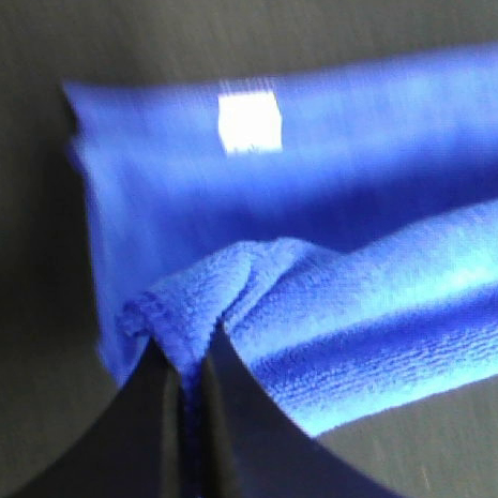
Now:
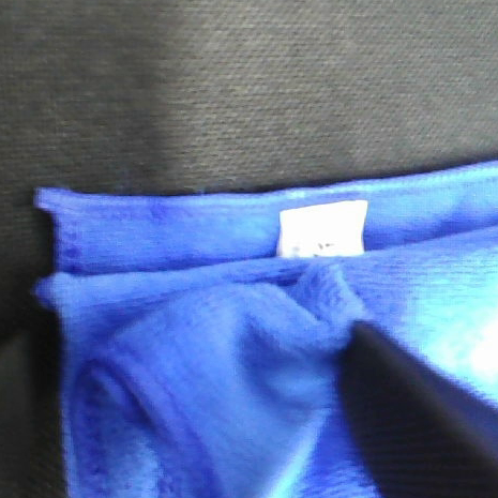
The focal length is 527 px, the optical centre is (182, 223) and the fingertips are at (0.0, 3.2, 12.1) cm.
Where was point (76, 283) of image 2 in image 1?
[98, 154]
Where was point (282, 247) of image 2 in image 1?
[220, 129]
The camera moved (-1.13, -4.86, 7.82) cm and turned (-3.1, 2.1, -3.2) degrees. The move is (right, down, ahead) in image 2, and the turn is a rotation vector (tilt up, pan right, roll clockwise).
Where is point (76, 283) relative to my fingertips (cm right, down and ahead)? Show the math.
In image 1: (98, 154)
Lens distortion: small
Without the rotation = (98, 154) rotated by (3.1, -2.1, 3.2) degrees = (82, 119)
Shift in y = 119 - 283 = -164 px
Pixels from centre = 119 - 223 = -104 px
Depth = (focal length × move down - pixels from centre × move ahead) / shift = (527 × (-4.86) - (-104) × 7.82) / (-164) = (-2561.22 - (-813.28)) / (-164) = -1747.94 / (-164) = 10.7 cm
Right of the camera = (x - centre x) × depth / focal length = (76 - 182) × 10.7 / 527 = -2.2 cm
Down from the camera = (y - centre y) × depth / focal length = (283 - 223) × 10.7 / 527 = 1.2 cm
Offset = (right, down, depth) - fingertips = (-2.2, 1.2, 10.7) - (0.0, 3.2, 12.1) = (-2.2, -2.0, -1.4) cm
Between the fingers? no
